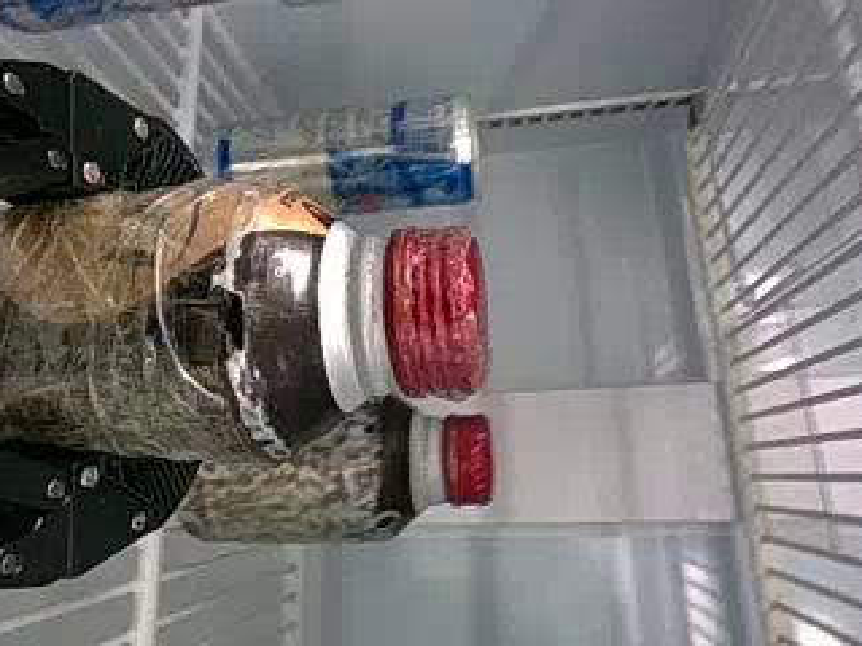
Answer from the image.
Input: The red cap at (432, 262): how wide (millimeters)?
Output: The real-world width of the red cap at (432, 262) is close to 20mm.
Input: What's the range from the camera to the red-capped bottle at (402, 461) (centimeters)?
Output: From the lens, the red-capped bottle at (402, 461) is about 22.5cm away.
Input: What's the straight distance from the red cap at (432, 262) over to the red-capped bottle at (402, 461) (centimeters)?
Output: The segment joining the red cap at (432, 262) and the red-capped bottle at (402, 461) has a length of 12.4cm.
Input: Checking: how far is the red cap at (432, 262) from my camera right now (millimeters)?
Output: In camera coordinates, the red cap at (432, 262) has a depth of 120mm.
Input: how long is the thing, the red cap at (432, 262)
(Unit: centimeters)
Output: Along its longest axis, the red cap at (432, 262) measures 3.6cm.
